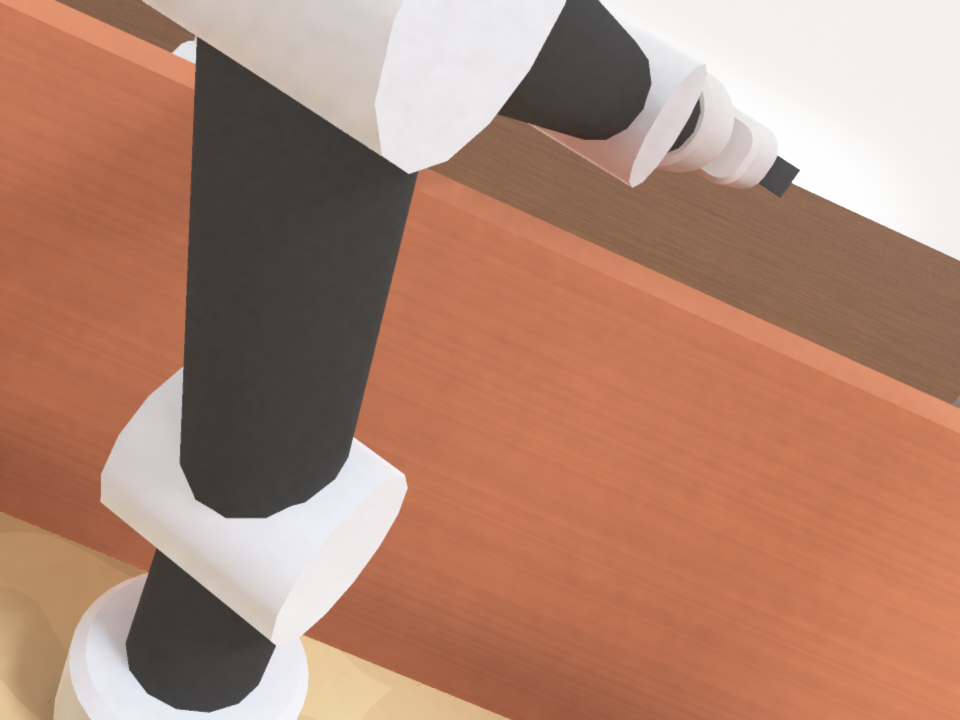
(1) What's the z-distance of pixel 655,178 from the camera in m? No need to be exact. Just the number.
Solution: 3.7
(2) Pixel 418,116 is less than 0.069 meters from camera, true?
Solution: no
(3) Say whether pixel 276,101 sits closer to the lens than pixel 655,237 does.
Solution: yes
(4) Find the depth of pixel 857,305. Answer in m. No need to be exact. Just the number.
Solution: 3.5
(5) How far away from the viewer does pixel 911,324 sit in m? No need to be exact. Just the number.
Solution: 3.5
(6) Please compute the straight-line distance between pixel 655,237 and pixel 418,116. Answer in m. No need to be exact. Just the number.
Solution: 3.1
